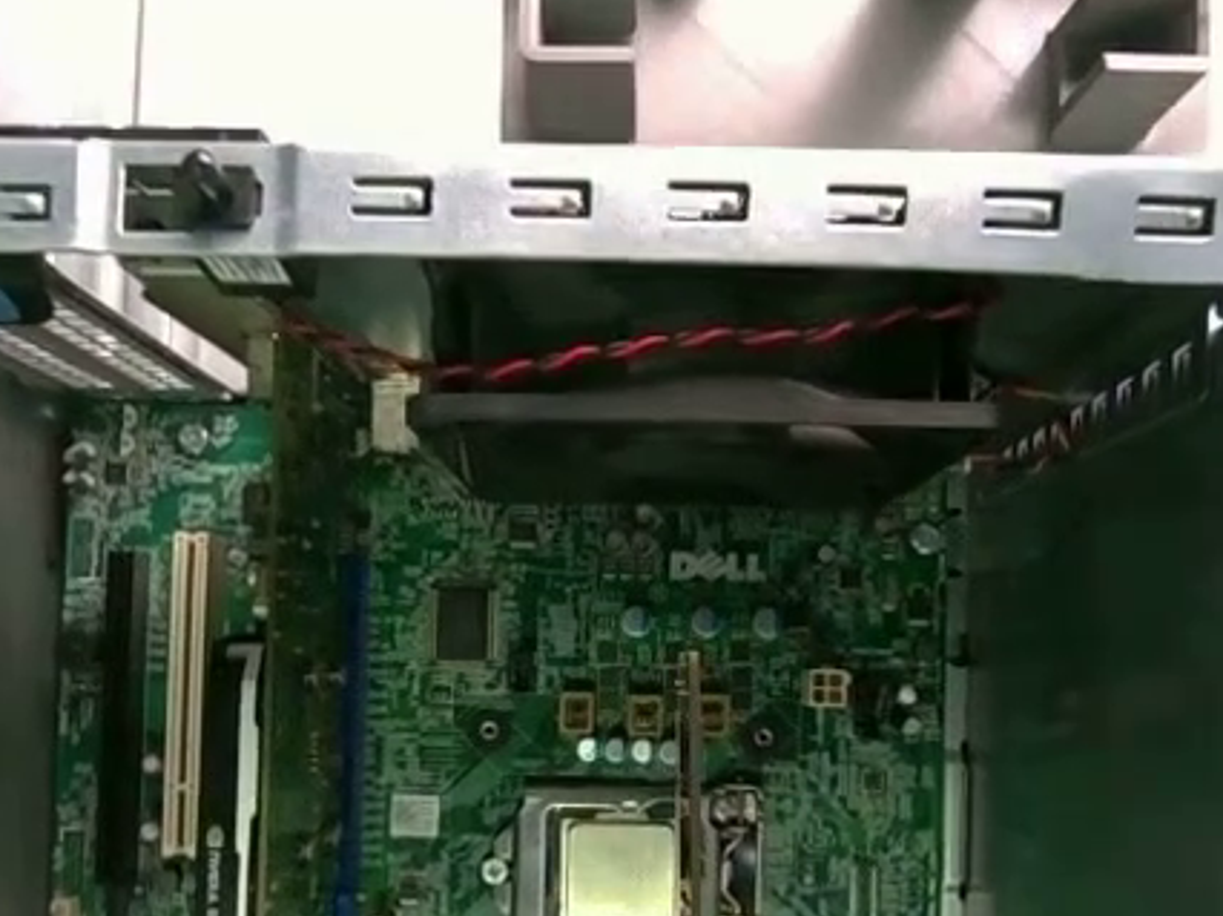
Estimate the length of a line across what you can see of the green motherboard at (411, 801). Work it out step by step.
Real size ≈ 24.3 cm
Endpoints: (58, 801), (940, 801)
Size in the image = 940 - 58 = 882 px
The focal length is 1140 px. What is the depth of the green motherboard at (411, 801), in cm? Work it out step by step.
Depth = focal length × real size / size in the image = 1140 × 24.3 / 882 = 31.4 cm
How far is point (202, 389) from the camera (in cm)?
30.8
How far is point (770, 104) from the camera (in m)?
0.327
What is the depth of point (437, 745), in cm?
31.4
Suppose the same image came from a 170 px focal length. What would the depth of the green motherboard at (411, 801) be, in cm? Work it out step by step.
Depth = focal length × real size / size in the image = 170 × 24.3 / 882 = 4.7 cm
